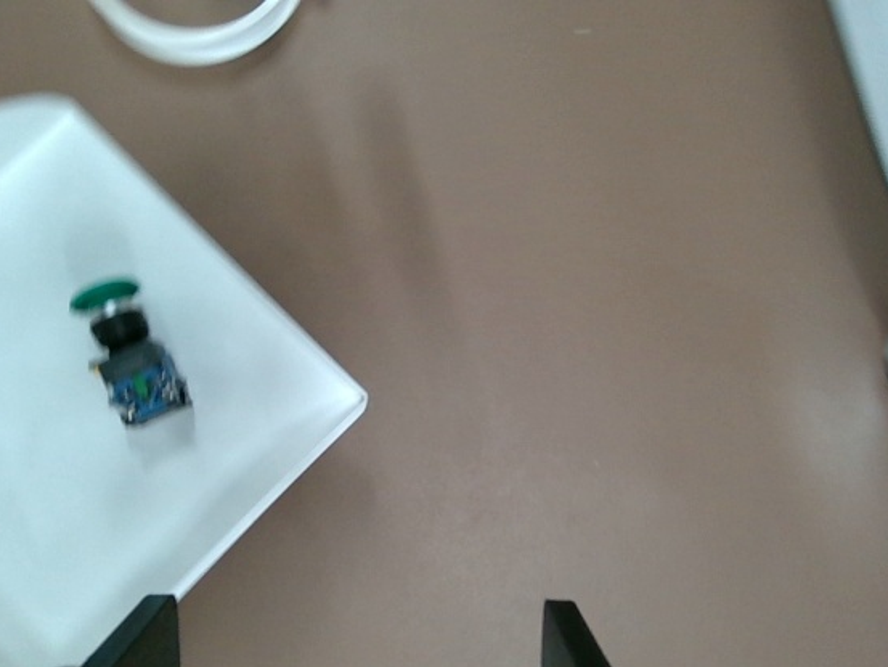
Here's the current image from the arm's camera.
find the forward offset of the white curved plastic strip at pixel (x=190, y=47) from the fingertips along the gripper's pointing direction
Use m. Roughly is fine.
around 0.32m
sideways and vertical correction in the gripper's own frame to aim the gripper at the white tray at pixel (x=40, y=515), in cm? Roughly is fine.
left 20cm, down 4cm
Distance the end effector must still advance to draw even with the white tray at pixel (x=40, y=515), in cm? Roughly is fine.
around 19cm
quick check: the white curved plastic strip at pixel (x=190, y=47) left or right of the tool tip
left
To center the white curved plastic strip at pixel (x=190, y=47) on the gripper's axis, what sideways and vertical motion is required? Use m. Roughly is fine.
left 0.14m, up 0.27m
